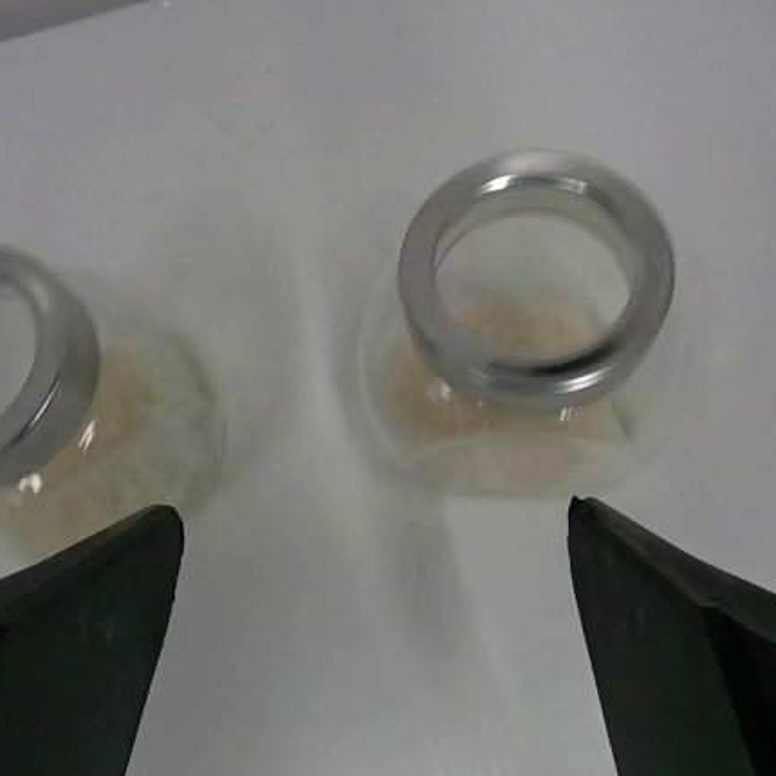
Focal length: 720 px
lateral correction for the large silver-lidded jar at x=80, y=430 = left
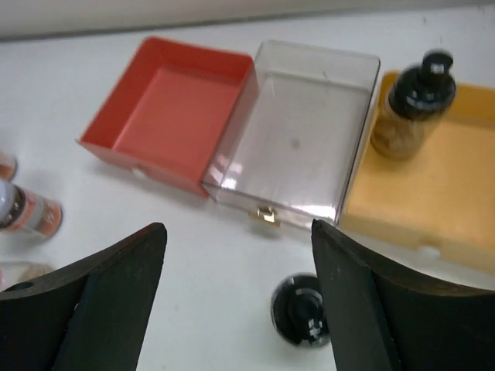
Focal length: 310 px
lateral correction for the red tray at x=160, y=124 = left
